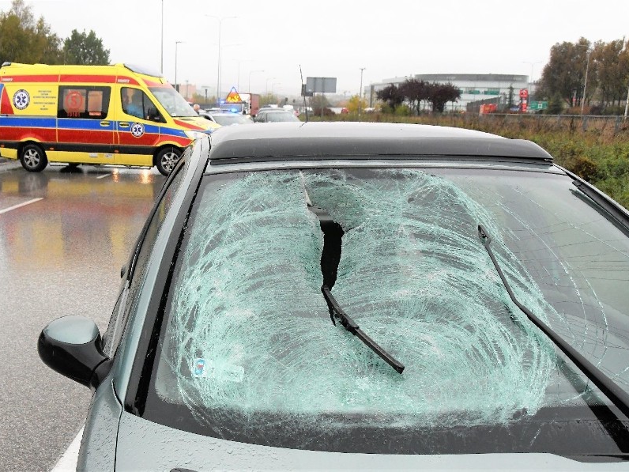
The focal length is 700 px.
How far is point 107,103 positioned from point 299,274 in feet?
49.3

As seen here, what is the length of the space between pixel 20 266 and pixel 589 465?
6784 millimetres

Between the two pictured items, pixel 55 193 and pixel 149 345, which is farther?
pixel 55 193

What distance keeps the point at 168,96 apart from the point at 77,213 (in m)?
6.33

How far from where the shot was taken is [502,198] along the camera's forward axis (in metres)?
2.14

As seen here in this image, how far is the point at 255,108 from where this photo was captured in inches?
2595

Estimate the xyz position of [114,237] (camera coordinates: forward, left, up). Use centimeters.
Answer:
(888, 255, -2)

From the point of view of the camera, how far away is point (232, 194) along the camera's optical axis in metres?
1.99

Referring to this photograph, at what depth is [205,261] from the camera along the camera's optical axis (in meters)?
1.82

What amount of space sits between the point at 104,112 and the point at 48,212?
558 cm

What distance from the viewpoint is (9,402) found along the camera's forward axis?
3.77 metres

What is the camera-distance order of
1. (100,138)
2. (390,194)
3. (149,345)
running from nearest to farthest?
1. (149,345)
2. (390,194)
3. (100,138)

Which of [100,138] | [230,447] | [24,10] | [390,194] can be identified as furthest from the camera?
[24,10]

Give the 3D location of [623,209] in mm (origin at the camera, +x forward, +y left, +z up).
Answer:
(2179, -965, 84)

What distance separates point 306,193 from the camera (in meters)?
2.05

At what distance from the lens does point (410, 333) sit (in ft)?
5.53

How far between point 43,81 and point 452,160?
15831mm

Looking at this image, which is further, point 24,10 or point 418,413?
point 24,10

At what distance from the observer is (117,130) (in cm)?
1571

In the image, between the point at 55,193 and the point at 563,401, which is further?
the point at 55,193

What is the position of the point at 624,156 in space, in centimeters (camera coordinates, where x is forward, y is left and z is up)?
(1220, -542, 138)

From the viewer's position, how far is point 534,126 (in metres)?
20.9

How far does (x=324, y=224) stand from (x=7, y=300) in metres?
4.62
